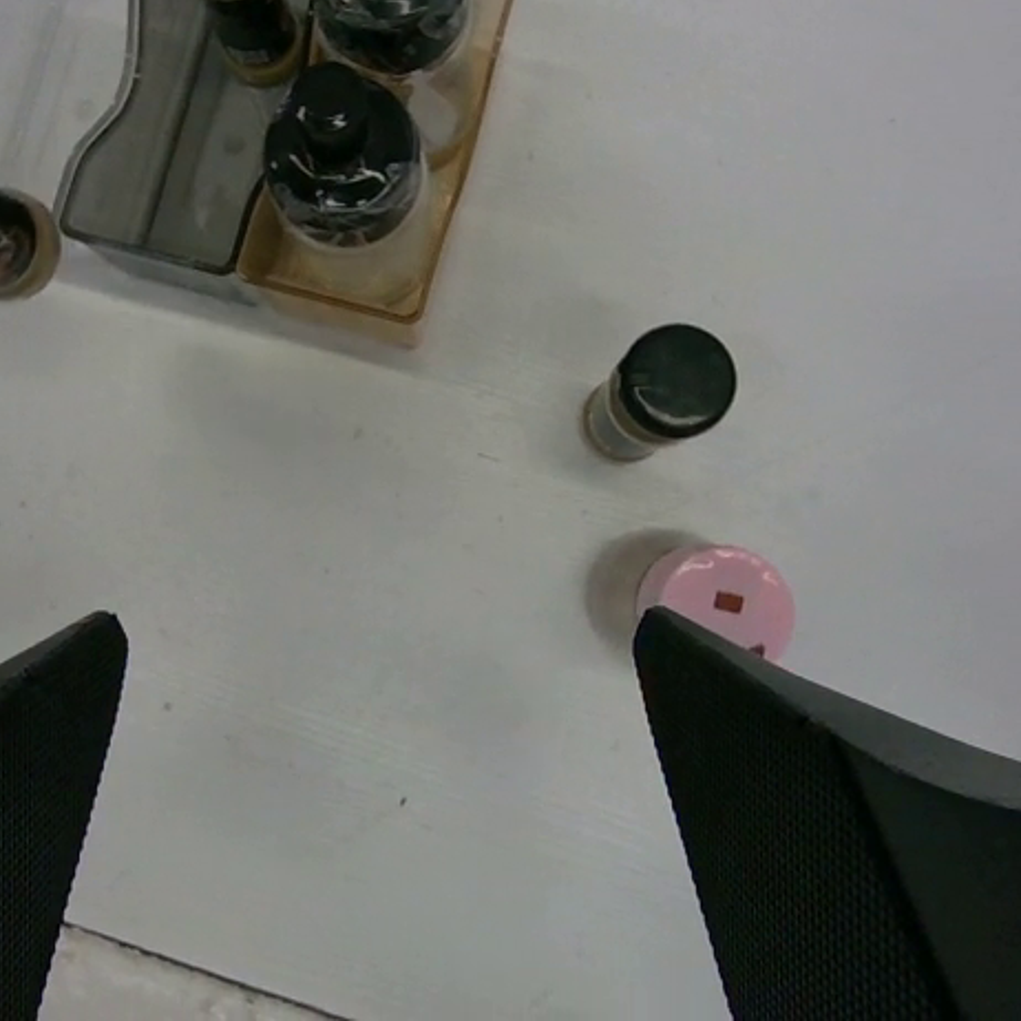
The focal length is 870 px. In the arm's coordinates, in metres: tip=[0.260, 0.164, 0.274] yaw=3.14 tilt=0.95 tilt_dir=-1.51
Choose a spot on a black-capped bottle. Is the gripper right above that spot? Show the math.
Black-capped bottle: pixel (343, 158)
Where the gripper would land: (438, 581)
Gap right in the image ≈ -0.027 m
Gap up in the image ≈ 0.148 m
Image right, in the arm's axes = (cos(yaw), sin(yaw)) = (cos(3.14), sin(3.14)) = (-1.000, 0.002)
Image up, in the arm's axes = (-sin(yaw), cos(yaw)) = (-0.002, -1.000)
Move = gap right * image right + gap up * image up = -0.027 * (-1.000, 0.002) + 0.148 * (-0.002, -1.000) = (0.027, -0.148) m
Target = tip + move = (0.260, 0.164) + (0.027, -0.148) = (0.287, 0.016) m
Length of the move = sqrt(0.027^2 + (-0.148)^2) = 0.150 m
Lined up (within 0.02 m)? 0.150 >= 0.02, so no
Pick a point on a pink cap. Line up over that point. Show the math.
Pink cap: pixel (721, 588)
Where the gripper would land: (438, 581)
Gap right in the image ≈ 0.101 m
Gap up in the image ≈ -0.001 m
Image right, in the arm's axes = (cos(yaw), sin(yaw)) = (cos(3.14), sin(3.14)) = (-1.000, 0.002)
Image up, in the arm's axes = (-sin(yaw), cos(yaw)) = (-0.002, -1.000)
Move = gap right * image right + gap up * image up = 0.101 * (-1.000, 0.002) + (-0.001) * (-0.002, -1.000) = (-0.101, 0.001) m
Target = tip + move = (0.260, 0.164) + (-0.101, 0.001) = (0.159, 0.165) m
Length of the move = sqrt((-0.101)^2 + 0.001^2) = 0.101 m
Lined up before moving (within 0.02 m)? 0.101 >= 0.02, so no
